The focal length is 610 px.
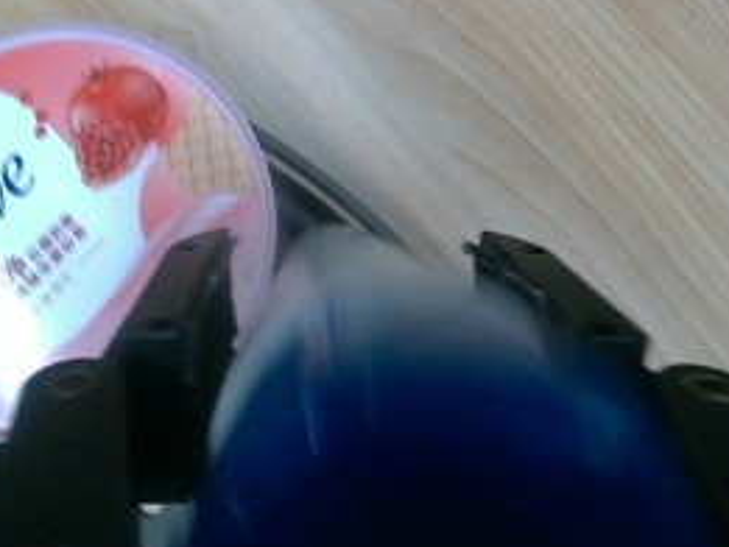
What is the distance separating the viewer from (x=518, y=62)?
22.5cm

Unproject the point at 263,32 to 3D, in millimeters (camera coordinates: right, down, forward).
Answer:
(-36, -86, 211)

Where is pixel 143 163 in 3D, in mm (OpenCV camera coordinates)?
(-50, -25, 131)

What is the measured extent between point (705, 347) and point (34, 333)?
216mm

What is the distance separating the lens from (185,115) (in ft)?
0.438

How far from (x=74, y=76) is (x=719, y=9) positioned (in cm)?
23.2

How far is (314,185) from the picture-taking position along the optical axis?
20.7cm

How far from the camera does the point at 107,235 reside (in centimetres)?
12.8

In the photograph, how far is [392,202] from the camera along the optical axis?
21.4 centimetres

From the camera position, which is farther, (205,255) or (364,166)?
(364,166)

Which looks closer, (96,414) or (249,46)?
(96,414)

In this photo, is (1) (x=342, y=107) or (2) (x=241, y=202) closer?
(2) (x=241, y=202)

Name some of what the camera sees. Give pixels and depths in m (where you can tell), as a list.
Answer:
- blurred blue container [428, 450]
- jar [48, 219]: 0.126 m

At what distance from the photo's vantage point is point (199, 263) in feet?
0.315

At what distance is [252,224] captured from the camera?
0.416 ft

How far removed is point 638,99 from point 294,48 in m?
0.126

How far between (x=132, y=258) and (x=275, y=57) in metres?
0.112

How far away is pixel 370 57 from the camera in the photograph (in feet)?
0.710
